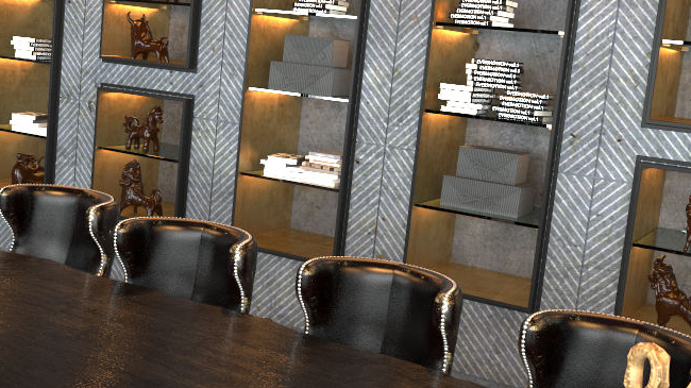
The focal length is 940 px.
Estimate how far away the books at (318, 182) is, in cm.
532.6
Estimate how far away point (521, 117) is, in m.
4.76
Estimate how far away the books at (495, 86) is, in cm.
481.7
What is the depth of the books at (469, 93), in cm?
485.4
